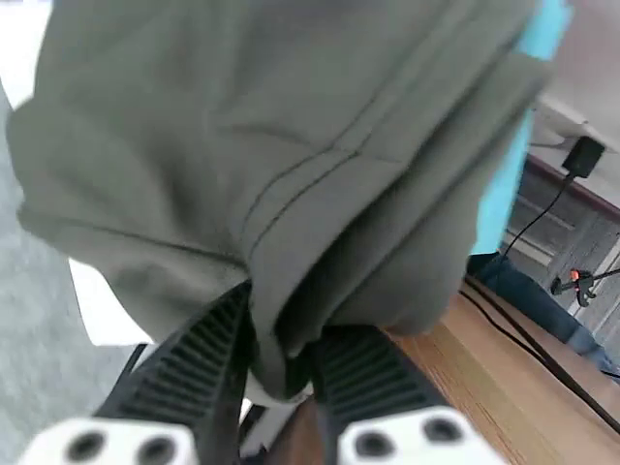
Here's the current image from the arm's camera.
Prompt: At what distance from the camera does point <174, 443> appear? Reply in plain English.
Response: The distance between the lens and point <174, 443> is 7.2 cm.

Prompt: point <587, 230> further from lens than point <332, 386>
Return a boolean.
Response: true

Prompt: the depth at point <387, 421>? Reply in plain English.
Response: The range from the camera to point <387, 421> is 7.6 cm.

